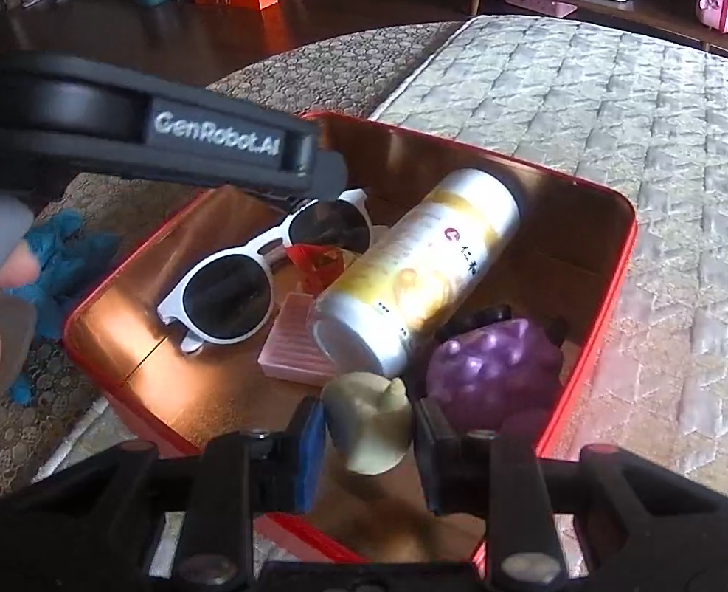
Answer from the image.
[request] At which pixel can you see a cream toy, and how far away, in inches?
[reply] (370, 419), 5.0 inches
[request] the spot at (153, 405) vs the spot at (71, 149), which is further away
[reply] The spot at (153, 405).
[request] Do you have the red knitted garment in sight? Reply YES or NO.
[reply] NO.
[request] Is the spot at (64, 255) less than 24 inches out from the lens? Reply YES or NO.
[reply] YES.
